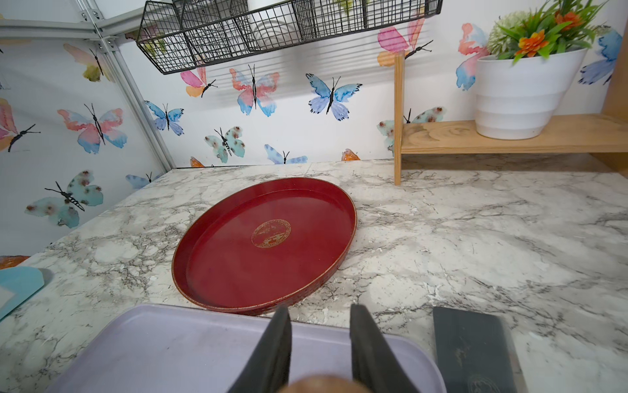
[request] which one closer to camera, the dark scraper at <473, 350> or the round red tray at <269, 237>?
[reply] dark scraper
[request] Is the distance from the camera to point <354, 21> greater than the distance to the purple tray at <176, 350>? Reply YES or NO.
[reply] YES
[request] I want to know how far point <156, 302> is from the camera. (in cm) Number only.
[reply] 30.8
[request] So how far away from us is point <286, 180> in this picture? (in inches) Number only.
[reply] 19.7
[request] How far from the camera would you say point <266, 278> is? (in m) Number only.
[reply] 0.308
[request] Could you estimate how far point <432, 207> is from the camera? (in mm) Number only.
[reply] 382
